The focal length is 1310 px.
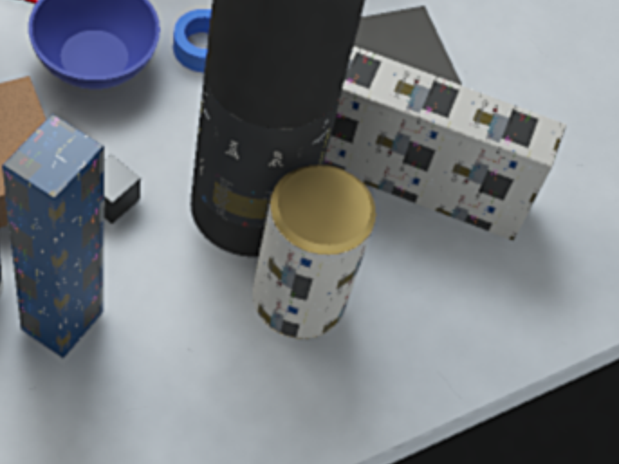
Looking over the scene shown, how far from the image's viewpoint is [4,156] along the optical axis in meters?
0.898

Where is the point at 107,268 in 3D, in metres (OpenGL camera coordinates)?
(-0.142, -0.025, -0.909)

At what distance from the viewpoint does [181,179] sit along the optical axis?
3.139 feet

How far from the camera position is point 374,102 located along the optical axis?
897 millimetres

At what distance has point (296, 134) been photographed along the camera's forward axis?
810mm

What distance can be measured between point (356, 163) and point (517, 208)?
11.9 centimetres

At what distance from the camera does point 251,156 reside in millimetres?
826

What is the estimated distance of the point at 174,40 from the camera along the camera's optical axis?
100.6 centimetres

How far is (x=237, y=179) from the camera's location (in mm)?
852

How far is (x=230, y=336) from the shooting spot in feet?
2.935

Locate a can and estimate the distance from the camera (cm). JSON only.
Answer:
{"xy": [311, 250], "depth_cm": 80.0}

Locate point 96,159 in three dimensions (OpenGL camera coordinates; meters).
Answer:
(-0.119, 0.040, -0.724)
